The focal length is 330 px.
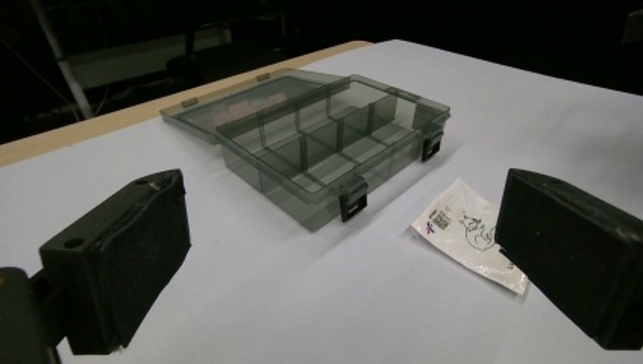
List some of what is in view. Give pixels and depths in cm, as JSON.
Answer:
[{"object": "printed drawing", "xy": [464, 231], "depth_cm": 25.4}]

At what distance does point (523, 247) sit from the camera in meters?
0.083

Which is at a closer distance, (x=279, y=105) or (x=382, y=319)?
(x=382, y=319)

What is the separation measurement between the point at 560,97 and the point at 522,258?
486 mm

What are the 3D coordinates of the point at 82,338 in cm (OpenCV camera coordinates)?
(-4.1, 2.7, 5.6)

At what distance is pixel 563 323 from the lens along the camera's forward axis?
19.8cm

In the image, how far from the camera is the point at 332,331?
194 mm

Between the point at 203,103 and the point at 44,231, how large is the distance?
0.226m

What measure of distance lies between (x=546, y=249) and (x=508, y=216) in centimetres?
1.3

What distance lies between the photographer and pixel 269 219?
0.267 meters

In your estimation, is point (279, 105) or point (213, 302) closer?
point (213, 302)

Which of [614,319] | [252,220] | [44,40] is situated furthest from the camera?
[44,40]

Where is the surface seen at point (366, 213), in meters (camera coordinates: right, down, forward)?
(0.037, 0.025, 0.273)

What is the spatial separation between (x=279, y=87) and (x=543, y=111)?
1.147 feet

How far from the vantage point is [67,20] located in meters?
1.320

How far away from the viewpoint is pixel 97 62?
55.31 inches

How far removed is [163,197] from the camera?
0.072 meters

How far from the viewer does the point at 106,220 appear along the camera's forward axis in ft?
0.198
